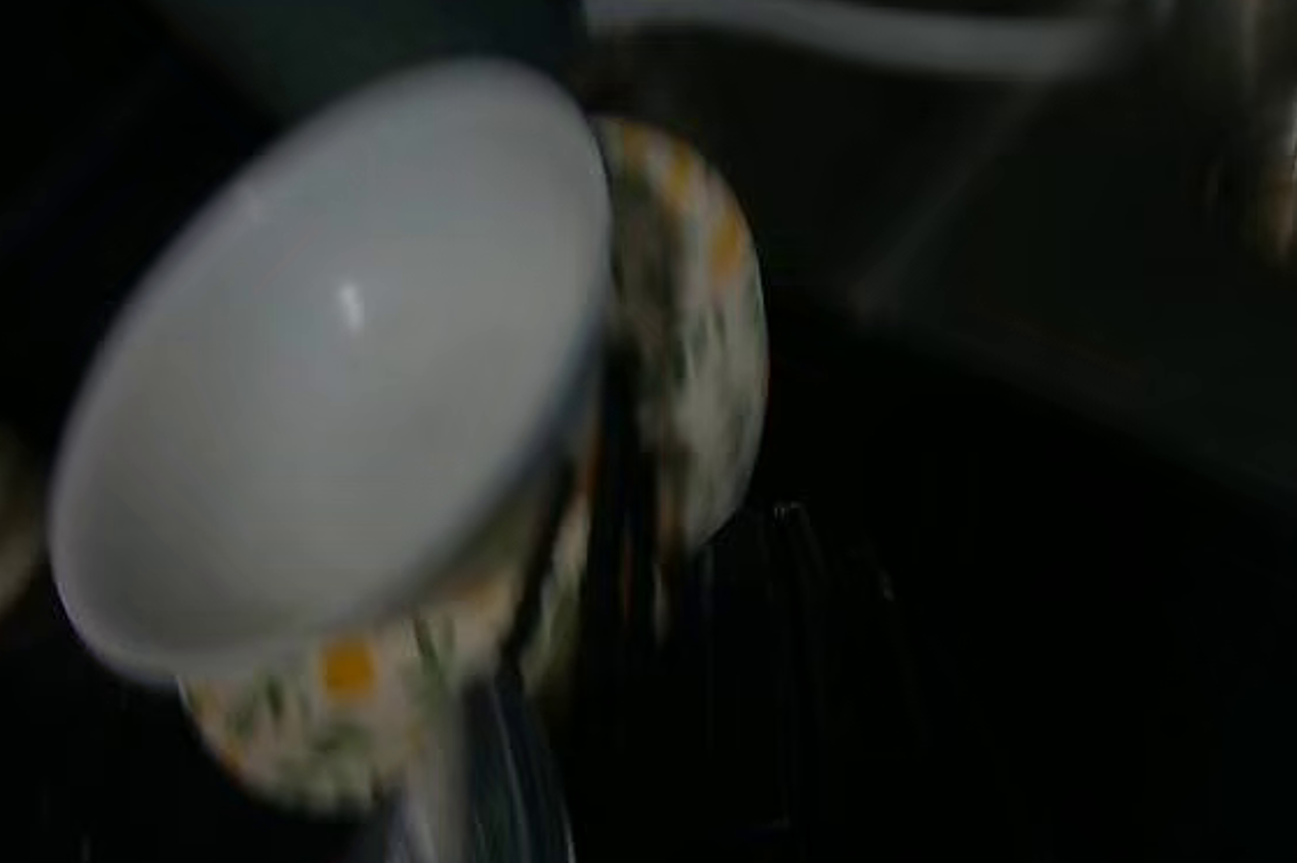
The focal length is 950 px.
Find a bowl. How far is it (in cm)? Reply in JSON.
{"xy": [339, 358], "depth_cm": 26.3}
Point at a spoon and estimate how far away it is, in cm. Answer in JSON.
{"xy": [479, 854], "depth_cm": 13.5}
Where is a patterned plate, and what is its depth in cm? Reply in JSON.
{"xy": [699, 358], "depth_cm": 23.0}
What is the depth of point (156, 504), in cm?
23.5
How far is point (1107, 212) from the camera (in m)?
0.489
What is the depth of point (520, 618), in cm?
16.0
